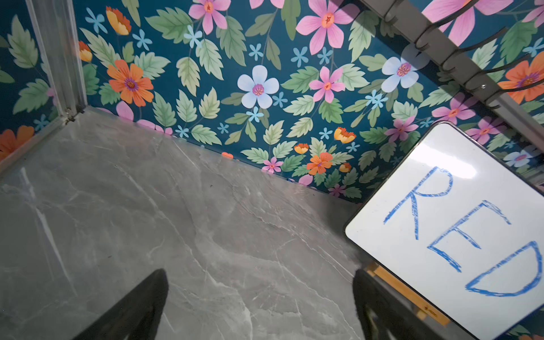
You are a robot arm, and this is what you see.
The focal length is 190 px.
<question>Report the depth value at the spot at (76, 194). Roughly is fine.</question>
<answer>approximately 0.30 metres</answer>
<question>Roughly how far is the spot at (91, 80) from the spot at (270, 171) in the actual scene? Roughly is fine.</question>
<answer>approximately 0.44 metres</answer>
<question>How far back from the lens is the spot at (43, 98)? Roughly is fine.</question>
<answer>approximately 0.35 metres</answer>
<question>Can you tell if the spot at (447, 61) is closer to the camera than the spot at (270, 171)?</question>
<answer>yes</answer>
<question>Of the two, the spot at (431, 202) and the spot at (200, 257), which is closest to the camera?</question>
<answer>the spot at (200, 257)</answer>
<question>For this image, determine the depth of the spot at (91, 80). Roughly is fine.</question>
<answer>approximately 0.38 metres</answer>
<question>Estimate the distance that separates the spot at (431, 202) and the spot at (43, 98). Roughly is fine.</question>
<answer>approximately 0.78 metres</answer>
